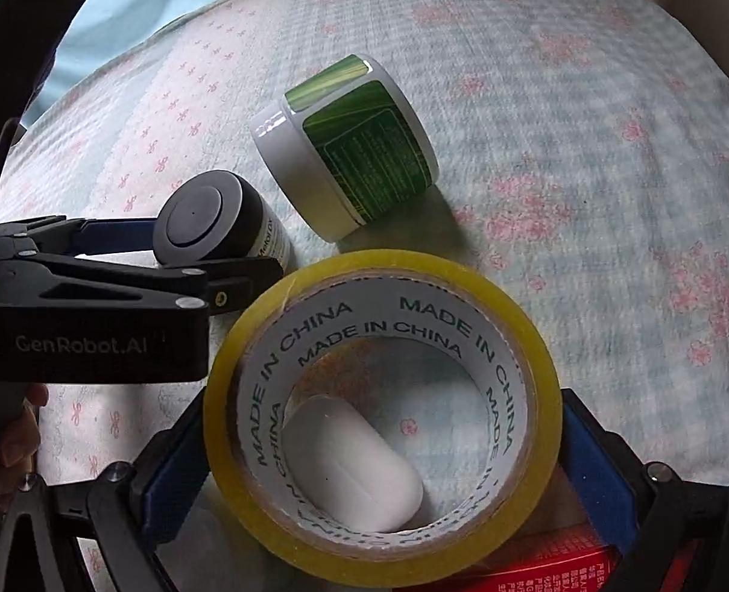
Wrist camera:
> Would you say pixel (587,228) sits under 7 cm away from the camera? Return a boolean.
false
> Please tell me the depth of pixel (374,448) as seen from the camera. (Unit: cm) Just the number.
11.8
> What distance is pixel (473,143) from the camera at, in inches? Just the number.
6.7
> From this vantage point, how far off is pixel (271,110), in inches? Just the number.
5.1
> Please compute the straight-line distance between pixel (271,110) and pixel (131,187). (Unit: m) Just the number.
0.184
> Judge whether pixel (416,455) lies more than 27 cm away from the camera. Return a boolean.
false
